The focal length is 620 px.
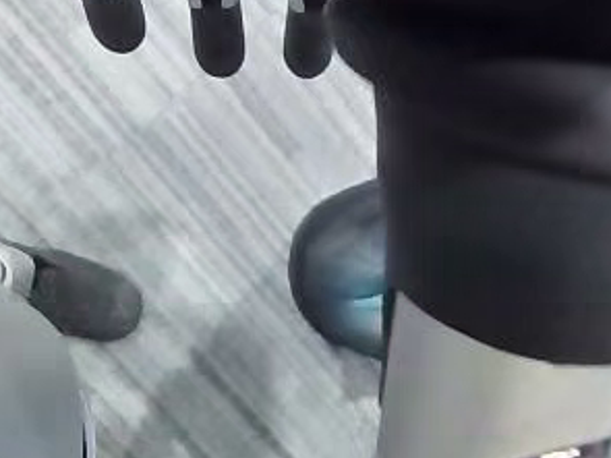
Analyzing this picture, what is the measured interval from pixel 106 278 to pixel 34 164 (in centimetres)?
11.9

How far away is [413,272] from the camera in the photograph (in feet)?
0.24

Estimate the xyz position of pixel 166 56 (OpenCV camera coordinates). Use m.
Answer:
(-0.134, -0.167, 0.596)

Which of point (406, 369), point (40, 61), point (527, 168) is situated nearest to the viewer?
point (527, 168)

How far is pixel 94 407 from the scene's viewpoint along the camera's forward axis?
57.9cm

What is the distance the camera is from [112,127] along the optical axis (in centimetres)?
58.0

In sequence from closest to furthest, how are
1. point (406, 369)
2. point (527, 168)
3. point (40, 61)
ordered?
point (527, 168)
point (406, 369)
point (40, 61)

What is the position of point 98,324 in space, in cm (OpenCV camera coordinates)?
(-18.1, 8.1, 57.1)

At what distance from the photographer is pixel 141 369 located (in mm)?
592

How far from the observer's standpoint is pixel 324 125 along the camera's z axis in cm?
65.6

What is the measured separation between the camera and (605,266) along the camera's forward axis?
0.199ft

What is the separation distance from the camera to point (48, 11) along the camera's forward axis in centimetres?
55.8

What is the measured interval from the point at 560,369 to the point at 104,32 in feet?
0.43

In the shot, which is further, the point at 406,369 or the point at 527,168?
the point at 406,369

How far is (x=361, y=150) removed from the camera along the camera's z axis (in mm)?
671

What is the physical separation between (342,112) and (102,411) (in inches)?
14.44

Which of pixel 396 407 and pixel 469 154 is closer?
pixel 469 154

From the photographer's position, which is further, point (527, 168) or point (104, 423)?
point (104, 423)

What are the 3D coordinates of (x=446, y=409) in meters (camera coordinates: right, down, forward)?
(0.018, 0.023, 0.083)

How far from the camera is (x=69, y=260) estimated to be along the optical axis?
0.57 metres

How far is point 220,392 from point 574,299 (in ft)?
1.92

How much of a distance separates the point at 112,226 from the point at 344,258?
22.2 cm
